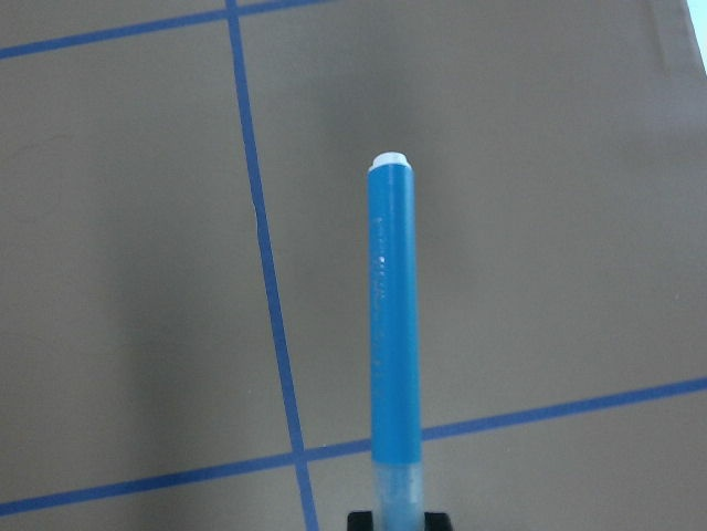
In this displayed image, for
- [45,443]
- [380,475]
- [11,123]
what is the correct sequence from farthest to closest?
[11,123]
[45,443]
[380,475]

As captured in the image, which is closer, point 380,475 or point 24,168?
point 380,475

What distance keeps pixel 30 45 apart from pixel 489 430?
0.527 m

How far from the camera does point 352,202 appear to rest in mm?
444

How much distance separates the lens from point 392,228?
0.159m

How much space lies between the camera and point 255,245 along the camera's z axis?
1.444 ft

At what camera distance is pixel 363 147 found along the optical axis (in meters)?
0.449

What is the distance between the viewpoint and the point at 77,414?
0.426m

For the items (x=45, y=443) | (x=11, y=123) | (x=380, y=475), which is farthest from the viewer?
(x=11, y=123)

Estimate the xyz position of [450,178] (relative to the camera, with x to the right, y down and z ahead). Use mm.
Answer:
(84, -74, 446)

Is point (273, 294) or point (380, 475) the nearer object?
point (380, 475)

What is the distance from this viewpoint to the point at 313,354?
1.412 feet

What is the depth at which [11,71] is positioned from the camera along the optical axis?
1.498 feet

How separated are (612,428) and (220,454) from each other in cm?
32.6

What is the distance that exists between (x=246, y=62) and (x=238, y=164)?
9.4cm

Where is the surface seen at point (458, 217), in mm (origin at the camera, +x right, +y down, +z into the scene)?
(91, -40, 442)

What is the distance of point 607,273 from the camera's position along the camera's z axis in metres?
0.436

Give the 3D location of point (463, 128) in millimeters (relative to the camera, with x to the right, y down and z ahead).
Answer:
(97, -119, 451)

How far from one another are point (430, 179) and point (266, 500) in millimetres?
302

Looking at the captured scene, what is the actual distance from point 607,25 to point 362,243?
0.298m

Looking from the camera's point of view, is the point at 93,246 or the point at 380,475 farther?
the point at 93,246

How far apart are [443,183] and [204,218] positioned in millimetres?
210

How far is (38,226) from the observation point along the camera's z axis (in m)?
0.443
